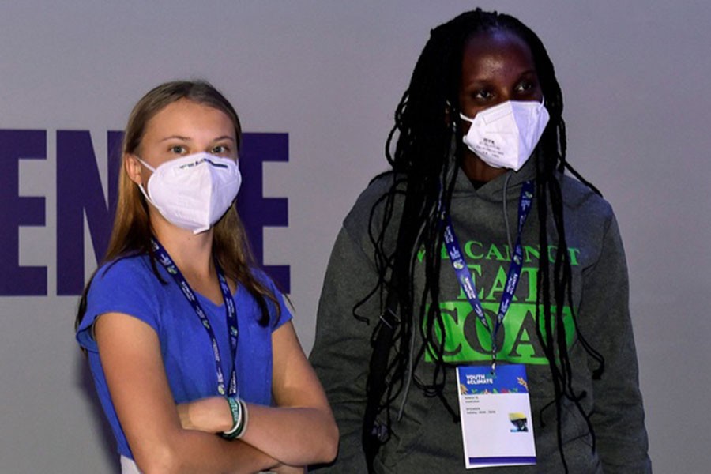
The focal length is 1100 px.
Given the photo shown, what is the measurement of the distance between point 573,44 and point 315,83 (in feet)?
3.44

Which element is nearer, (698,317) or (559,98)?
(559,98)

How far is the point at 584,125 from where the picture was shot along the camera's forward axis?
4359 mm

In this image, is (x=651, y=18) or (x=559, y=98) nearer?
(x=559, y=98)

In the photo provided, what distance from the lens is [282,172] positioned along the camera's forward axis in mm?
4137

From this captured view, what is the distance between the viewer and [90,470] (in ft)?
13.0

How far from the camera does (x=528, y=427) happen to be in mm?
2266

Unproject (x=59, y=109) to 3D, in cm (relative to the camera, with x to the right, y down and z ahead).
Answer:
(-107, -46, 396)

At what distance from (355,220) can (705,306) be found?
7.84 ft

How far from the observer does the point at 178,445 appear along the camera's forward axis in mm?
2006

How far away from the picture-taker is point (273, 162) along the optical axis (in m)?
4.12

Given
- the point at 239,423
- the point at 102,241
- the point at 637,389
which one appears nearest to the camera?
the point at 239,423

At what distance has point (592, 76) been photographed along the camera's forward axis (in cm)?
436

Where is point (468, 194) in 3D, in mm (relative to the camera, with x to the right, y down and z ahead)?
(247, -93, 2412)

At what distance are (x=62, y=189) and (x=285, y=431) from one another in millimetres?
2097

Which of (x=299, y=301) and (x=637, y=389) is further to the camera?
(x=299, y=301)

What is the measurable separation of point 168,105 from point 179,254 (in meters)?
0.31

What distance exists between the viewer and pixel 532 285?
234 centimetres

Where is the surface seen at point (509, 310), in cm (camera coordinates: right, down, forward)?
(33, 15, 231)

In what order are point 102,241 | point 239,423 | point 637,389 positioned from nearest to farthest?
1. point 239,423
2. point 637,389
3. point 102,241

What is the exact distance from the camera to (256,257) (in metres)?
4.08

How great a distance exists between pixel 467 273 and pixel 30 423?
2227 millimetres

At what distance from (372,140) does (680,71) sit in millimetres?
1287
